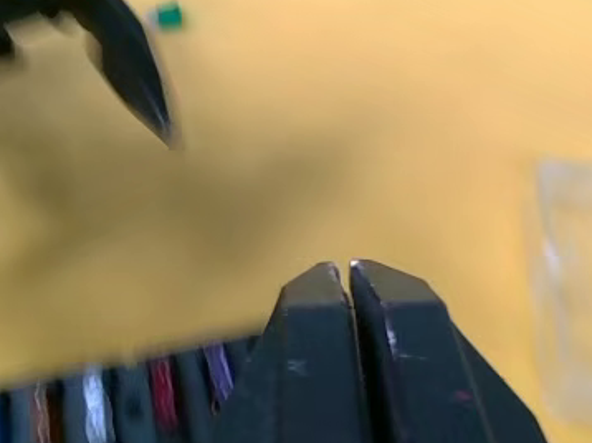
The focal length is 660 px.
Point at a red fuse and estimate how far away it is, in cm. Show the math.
Pixel: (164, 402)
Endpoints: (159, 359), (167, 431)
Apparent span = sqrt((167 - 159)^2 + (431 - 359)^2) = 72 px
Physical span: about 2.0 cm
Distance from the camera = focal length * physical span / apparent span = 660 * 2.0 / 72 = 18.3 cm
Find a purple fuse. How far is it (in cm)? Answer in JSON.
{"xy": [219, 374], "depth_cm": 17.9}
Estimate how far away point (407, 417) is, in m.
0.065
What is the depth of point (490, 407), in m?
0.066
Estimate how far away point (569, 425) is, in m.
0.194
